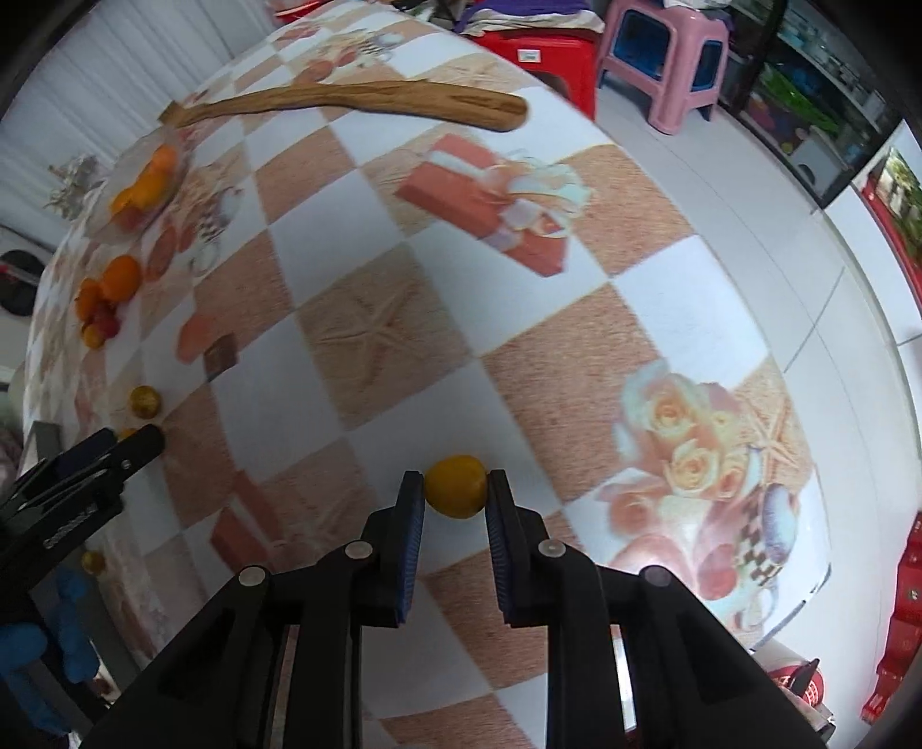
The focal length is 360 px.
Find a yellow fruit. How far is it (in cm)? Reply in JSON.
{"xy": [456, 482], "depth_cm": 10.9}
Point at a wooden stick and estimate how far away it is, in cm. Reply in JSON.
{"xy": [491, 110], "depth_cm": 14.5}
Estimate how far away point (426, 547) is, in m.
0.130
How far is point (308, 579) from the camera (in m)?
0.067
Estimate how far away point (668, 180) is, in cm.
70.6
